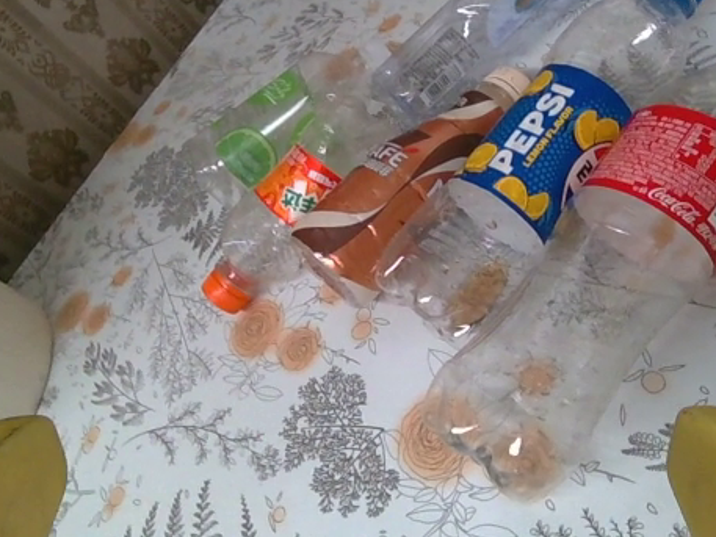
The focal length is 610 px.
- As the wrist camera sees it, which direction, right or left, takes the gripper away from contact with the red-labelled bottle at (668, 185)?
- left
- Are both of these false from the camera's view: 'the blue-labelled bottle at (542, 154) is right of the gripper' and 'the gripper is left of the blue-labelled bottle at (542, 154)'?
- no
- Measuring the gap starting at the gripper and ending at the red-labelled bottle at (668, 185), which direction would the ruler point, from the camera's view, left or right?
- right
